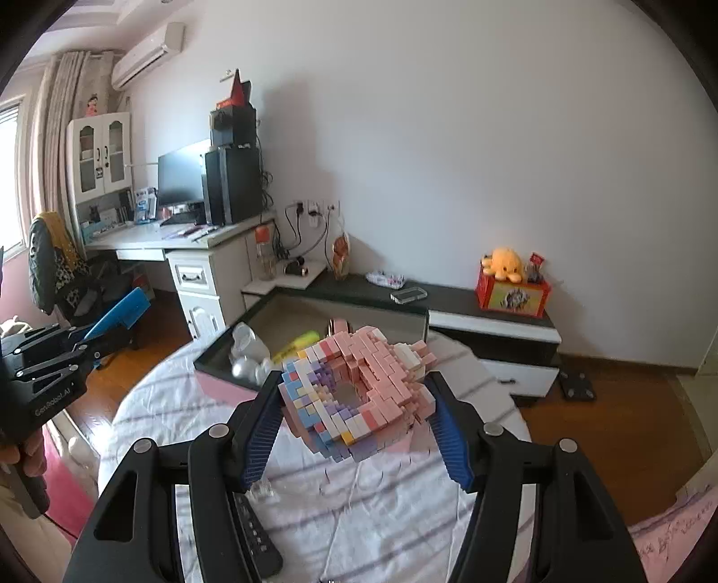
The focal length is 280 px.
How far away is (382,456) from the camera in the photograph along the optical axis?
26.6 cm

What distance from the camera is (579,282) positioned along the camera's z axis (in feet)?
3.681

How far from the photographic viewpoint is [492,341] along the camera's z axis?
103.4 cm

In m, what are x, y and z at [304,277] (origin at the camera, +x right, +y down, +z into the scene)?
(-0.236, -0.143, 1.321)

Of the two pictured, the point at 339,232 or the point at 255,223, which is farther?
the point at 339,232

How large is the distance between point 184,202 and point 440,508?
1.772 meters

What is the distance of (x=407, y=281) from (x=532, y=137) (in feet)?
3.237

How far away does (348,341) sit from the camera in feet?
0.373

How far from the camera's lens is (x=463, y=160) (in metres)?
1.058

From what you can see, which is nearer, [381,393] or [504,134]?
[381,393]

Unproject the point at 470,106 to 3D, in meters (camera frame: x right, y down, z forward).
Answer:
(0.530, -0.905, 0.925)

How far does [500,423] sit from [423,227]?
111.0 centimetres

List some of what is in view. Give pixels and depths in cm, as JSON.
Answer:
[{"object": "low cabinet", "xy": [471, 314], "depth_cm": 111.4}, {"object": "black remote", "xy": [254, 534], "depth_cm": 17.1}]

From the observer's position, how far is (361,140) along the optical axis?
3.718 feet

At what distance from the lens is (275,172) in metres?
1.307

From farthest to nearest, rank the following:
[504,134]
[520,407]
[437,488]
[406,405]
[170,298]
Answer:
[170,298] > [520,407] > [504,134] > [437,488] > [406,405]

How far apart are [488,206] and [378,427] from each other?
1.312 meters

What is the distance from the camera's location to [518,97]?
0.823 m
